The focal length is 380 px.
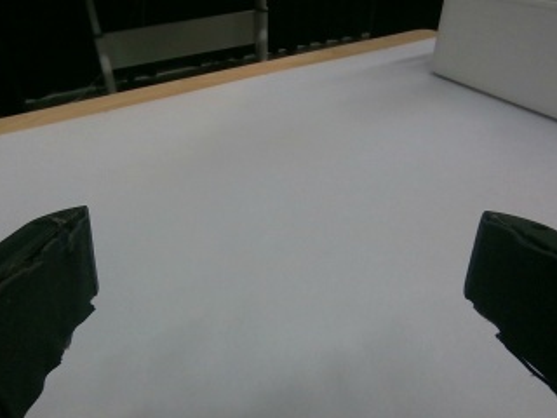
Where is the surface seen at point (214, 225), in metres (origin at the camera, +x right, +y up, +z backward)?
(-0.043, -0.011, -0.253)

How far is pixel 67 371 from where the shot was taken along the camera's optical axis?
0.557 feet

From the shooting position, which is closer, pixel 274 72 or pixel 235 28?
pixel 274 72

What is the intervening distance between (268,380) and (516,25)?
1.302 ft

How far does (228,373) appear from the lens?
0.174 m

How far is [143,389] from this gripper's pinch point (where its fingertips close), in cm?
10.9

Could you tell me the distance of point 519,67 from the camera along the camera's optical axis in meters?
0.387

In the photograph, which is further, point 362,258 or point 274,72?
point 274,72

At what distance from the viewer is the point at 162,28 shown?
5.226 feet

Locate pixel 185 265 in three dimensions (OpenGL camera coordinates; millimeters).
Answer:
(-57, -34, -224)

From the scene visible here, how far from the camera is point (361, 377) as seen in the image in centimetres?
17.7

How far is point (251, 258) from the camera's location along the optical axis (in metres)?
0.232

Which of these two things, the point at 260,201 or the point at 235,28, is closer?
the point at 260,201

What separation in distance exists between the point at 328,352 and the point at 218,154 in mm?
197

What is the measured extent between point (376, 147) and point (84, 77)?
1.734 metres

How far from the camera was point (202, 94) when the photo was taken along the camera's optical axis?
1.391 feet

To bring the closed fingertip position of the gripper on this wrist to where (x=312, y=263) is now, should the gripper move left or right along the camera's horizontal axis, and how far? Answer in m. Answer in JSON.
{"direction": "right", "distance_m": 0.020}

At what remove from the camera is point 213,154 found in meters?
0.324

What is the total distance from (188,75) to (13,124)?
1.872 m

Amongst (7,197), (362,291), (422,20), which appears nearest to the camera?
(362,291)

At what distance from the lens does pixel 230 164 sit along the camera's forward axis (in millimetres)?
312

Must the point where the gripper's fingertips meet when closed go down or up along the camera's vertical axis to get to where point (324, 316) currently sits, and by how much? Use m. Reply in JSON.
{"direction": "down", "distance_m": 0.049}

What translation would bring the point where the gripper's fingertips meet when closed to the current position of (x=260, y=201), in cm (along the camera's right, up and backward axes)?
(-1.3, 1.3, -16.1)

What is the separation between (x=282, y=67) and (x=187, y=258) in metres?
0.387

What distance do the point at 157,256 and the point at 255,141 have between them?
153 mm

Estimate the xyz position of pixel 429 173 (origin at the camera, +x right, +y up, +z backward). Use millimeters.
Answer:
(117, 28, -308)

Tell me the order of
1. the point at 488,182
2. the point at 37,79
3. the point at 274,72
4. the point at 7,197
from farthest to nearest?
1. the point at 37,79
2. the point at 274,72
3. the point at 488,182
4. the point at 7,197
